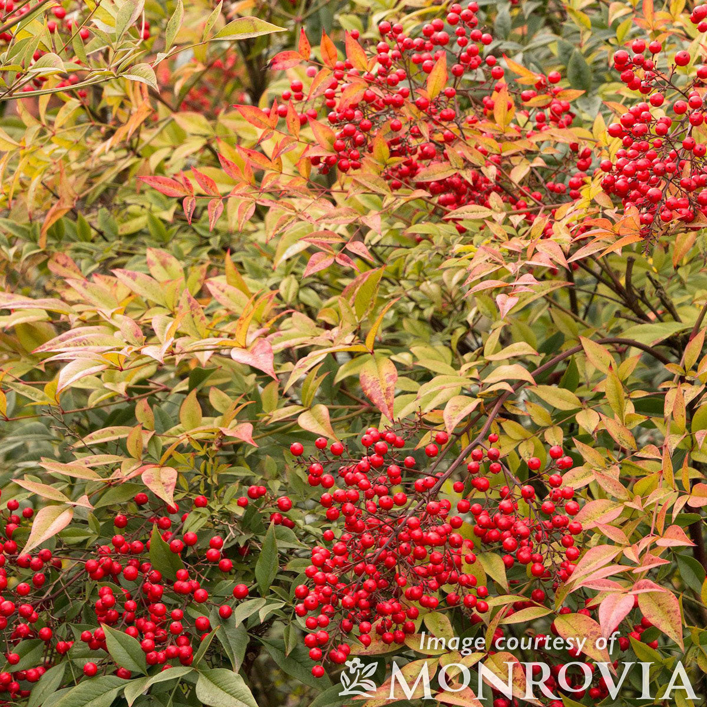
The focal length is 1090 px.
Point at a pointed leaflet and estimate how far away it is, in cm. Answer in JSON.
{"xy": [246, 29], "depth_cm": 62.3}
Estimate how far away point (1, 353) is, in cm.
75.0
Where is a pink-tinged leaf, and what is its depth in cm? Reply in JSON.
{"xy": [379, 383], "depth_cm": 61.9}
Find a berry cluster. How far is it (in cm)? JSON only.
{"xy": [424, 536], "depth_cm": 58.4}
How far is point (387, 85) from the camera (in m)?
0.702
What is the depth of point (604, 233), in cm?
61.0
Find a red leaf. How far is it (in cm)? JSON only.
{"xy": [662, 612], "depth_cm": 53.5}
